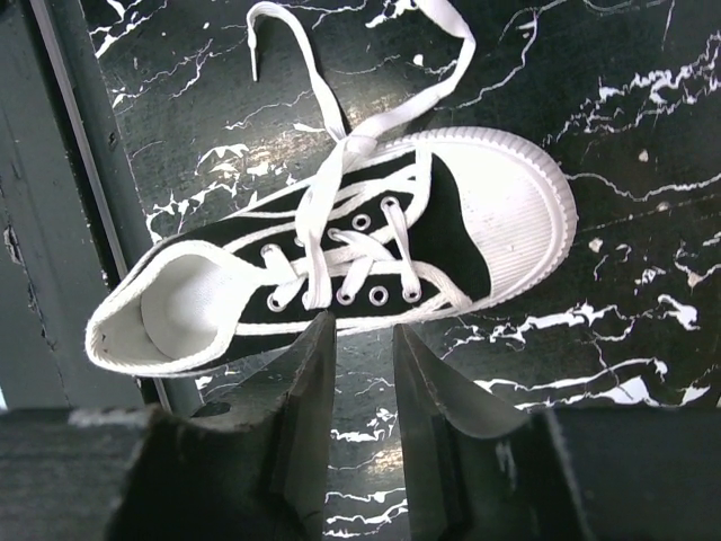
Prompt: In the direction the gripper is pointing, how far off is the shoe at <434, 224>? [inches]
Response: Approx. 2.7 in.

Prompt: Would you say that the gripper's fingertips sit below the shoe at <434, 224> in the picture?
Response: Yes.

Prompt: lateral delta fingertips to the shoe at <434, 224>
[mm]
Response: For the shoe at <434, 224>: 34 mm to the right.

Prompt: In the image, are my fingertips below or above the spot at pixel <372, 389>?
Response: The fingertips appear above the spot at pixel <372, 389> in the image.

